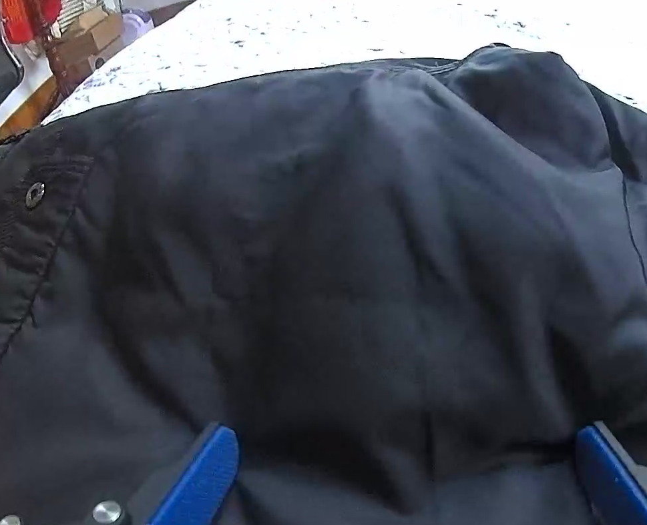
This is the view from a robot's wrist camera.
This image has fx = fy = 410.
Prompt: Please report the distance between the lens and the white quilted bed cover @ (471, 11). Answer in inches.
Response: It's roughly 15.5 in from the lens.

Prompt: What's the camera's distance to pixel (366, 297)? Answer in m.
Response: Around 0.110 m.

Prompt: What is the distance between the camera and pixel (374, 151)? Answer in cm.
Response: Maybe 12.0 cm.

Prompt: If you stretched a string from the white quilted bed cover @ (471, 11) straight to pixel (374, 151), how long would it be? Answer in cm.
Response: That's roughly 40.7 cm.

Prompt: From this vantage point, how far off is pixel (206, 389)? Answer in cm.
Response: Estimated at 12.0 cm.

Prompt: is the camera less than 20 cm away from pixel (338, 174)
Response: yes

